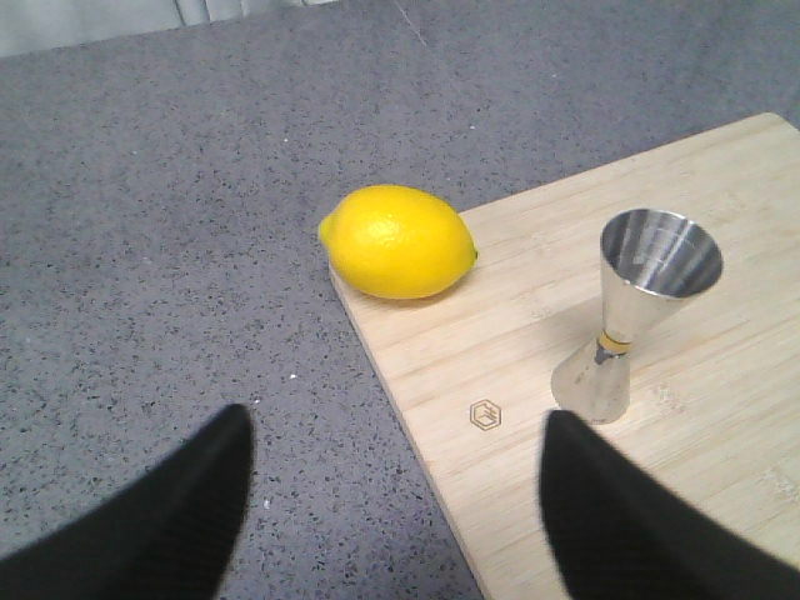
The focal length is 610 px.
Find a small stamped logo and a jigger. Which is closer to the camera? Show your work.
Small stamped logo: at (484, 413), depth ~ 32.6 cm
Jigger: at (663, 259), depth ~ 26.4 cm
Comparison: 26.4 < 32.6
Answer: jigger
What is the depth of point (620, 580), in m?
0.082
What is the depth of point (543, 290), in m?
0.378
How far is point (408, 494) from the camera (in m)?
0.317
